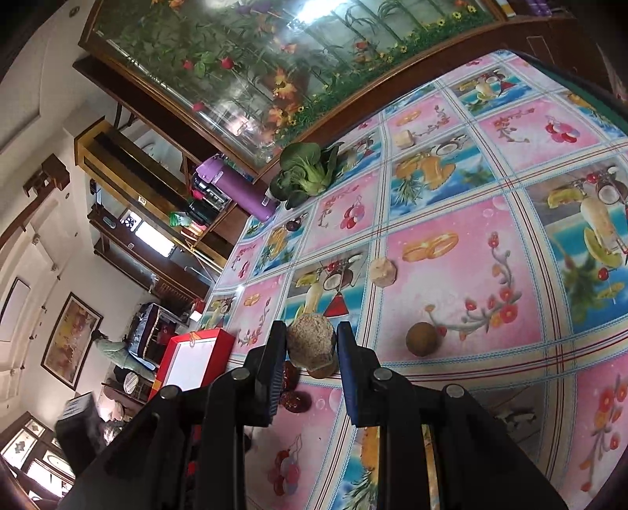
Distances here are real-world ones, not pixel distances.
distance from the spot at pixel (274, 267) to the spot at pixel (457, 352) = 0.31 m.
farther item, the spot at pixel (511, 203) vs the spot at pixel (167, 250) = The spot at pixel (167, 250).
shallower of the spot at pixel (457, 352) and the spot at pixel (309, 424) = The spot at pixel (457, 352).
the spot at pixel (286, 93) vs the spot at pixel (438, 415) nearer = The spot at pixel (438, 415).
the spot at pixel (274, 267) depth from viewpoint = 0.39 m.
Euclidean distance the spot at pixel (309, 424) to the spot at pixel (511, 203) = 0.25 m.
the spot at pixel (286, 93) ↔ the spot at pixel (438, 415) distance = 1.39 m.
